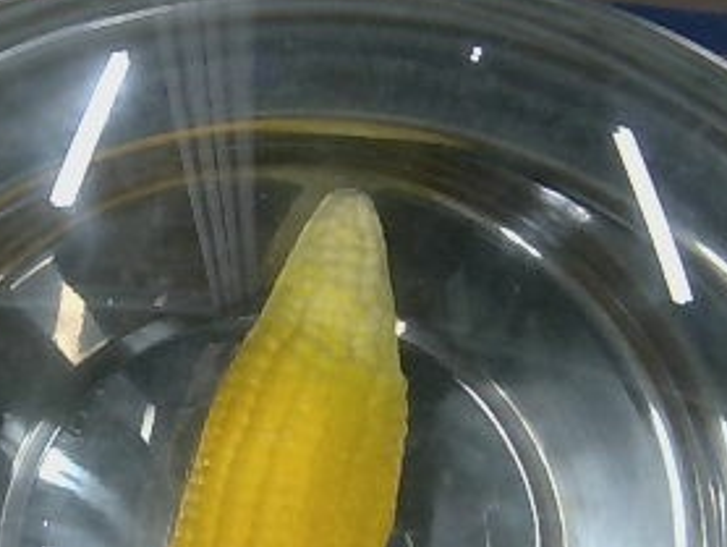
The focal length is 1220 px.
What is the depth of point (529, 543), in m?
0.29
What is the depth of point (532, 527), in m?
0.29
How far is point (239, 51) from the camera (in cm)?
19.3
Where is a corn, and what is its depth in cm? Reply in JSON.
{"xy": [288, 509], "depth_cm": 23.7}
